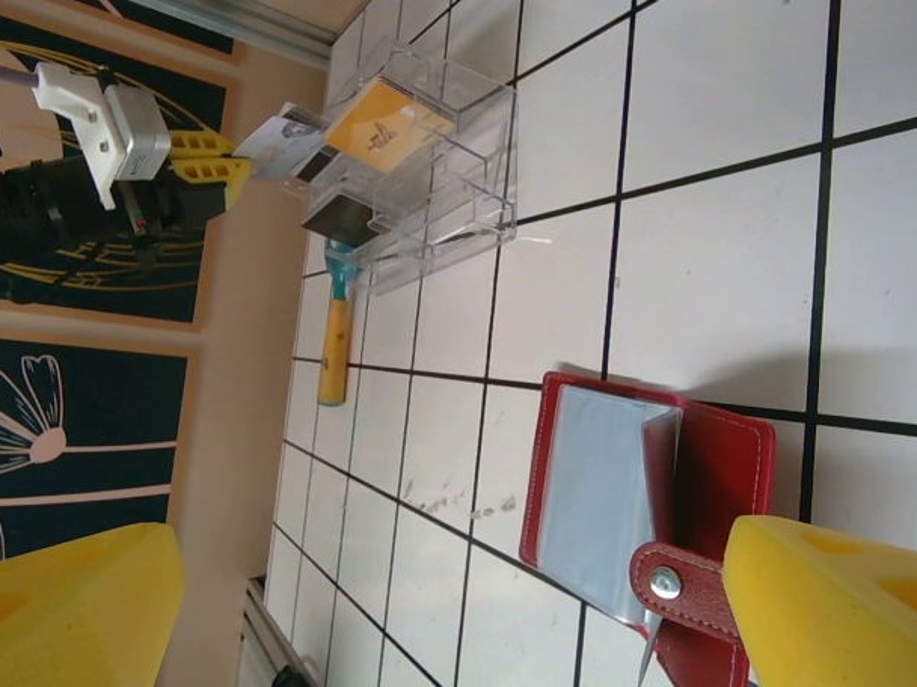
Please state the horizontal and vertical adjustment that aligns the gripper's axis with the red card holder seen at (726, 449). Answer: 10.4 cm to the right; 6.5 cm down
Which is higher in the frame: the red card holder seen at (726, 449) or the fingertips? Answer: the red card holder seen at (726, 449)
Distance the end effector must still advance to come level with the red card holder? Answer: roughly 10.9 cm
